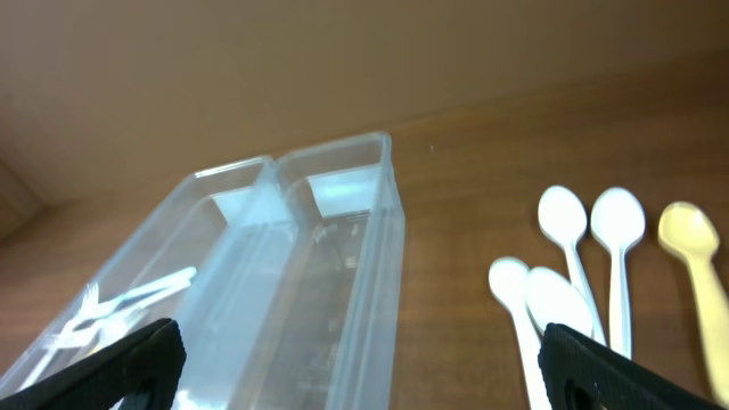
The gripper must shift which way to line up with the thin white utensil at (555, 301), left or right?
right
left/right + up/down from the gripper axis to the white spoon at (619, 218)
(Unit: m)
right 0.214 m; down 0.067 m
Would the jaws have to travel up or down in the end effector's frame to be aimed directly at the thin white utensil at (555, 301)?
down
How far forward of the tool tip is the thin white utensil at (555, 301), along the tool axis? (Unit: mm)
143 mm
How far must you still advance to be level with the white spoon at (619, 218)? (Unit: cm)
20.4 cm
